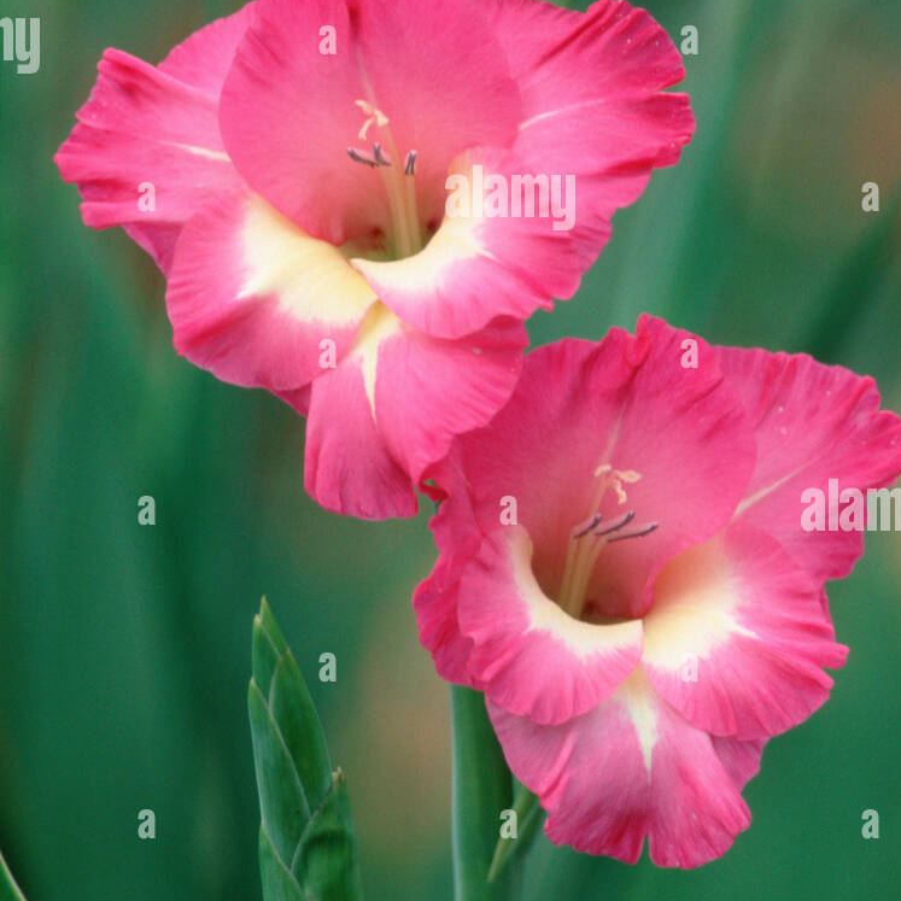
the second open pink bloom near (650, 575) grasp width: 7.8 cm
